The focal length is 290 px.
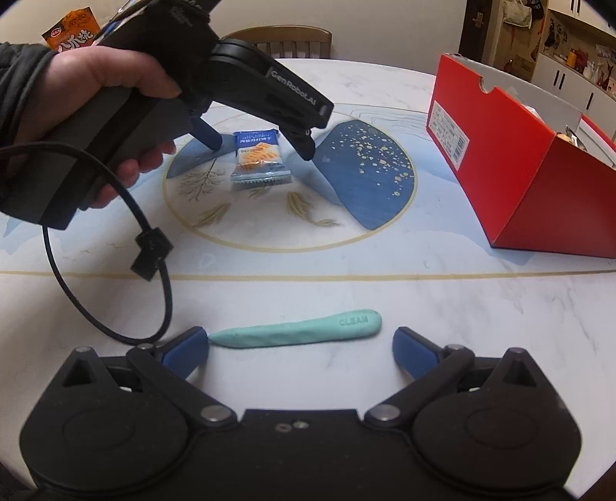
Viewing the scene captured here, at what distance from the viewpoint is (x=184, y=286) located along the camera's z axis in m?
0.174

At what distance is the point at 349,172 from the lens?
9.78 inches

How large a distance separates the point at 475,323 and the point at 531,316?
0.058 metres

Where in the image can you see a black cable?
(154, 253)

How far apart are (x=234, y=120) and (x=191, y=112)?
6.94 inches

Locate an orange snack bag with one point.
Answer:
(73,34)

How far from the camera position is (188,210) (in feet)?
0.717

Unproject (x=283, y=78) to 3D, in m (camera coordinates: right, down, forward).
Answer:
(-0.011, -0.106, 0.139)

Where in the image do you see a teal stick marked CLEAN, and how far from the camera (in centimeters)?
[298, 333], 15.0 centimeters

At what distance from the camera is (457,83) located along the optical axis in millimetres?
217

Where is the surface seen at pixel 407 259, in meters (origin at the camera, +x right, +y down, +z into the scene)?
(0.073, -0.003, 0.188)

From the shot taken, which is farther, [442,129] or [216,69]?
[442,129]

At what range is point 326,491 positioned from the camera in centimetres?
3.6

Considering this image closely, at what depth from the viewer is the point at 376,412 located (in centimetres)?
5.6

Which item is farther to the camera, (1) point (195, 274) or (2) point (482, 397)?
(1) point (195, 274)

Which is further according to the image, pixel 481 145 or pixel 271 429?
pixel 481 145

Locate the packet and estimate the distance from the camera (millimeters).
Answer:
(260,158), 236 millimeters

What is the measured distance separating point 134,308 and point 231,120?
0.864ft

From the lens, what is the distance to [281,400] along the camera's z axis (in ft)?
0.434

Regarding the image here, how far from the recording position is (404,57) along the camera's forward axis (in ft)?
3.197

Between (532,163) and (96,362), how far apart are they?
0.809 ft
